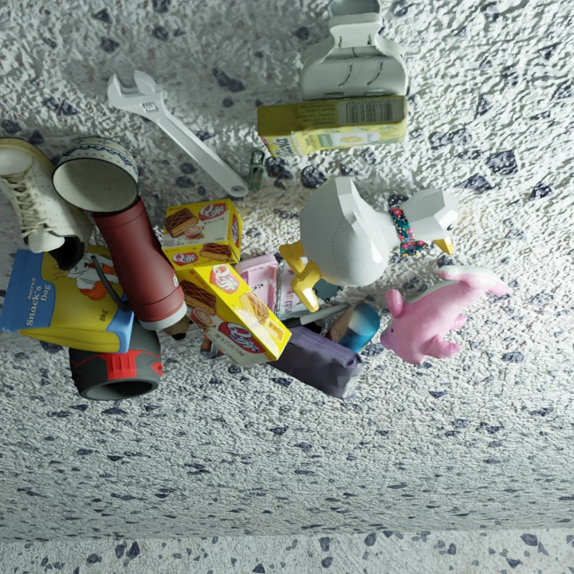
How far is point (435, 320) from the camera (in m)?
1.228
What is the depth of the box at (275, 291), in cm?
129.3
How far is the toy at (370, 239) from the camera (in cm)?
106.4
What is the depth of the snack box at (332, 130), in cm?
90.6
